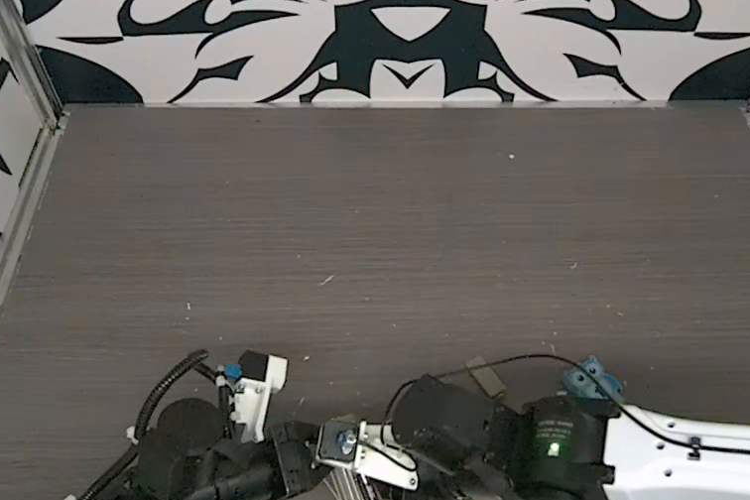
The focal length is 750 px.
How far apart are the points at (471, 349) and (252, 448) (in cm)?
34.7
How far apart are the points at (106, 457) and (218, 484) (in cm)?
10.3
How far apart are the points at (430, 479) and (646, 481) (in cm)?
20.1
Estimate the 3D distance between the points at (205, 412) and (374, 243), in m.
0.439
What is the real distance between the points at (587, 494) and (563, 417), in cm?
5.4
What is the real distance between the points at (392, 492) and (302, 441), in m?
0.119
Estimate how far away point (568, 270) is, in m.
1.041
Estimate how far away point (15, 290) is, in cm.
106.6
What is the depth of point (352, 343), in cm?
96.5
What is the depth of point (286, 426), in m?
0.727
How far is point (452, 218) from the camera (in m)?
1.108
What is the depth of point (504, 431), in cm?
57.7
